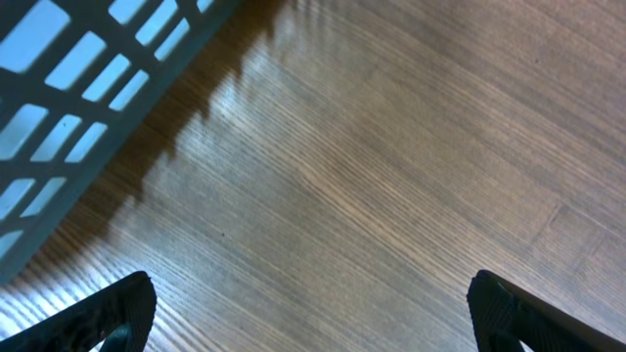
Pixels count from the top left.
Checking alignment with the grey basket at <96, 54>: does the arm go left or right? Left
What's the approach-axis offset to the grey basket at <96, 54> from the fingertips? 75 millimetres
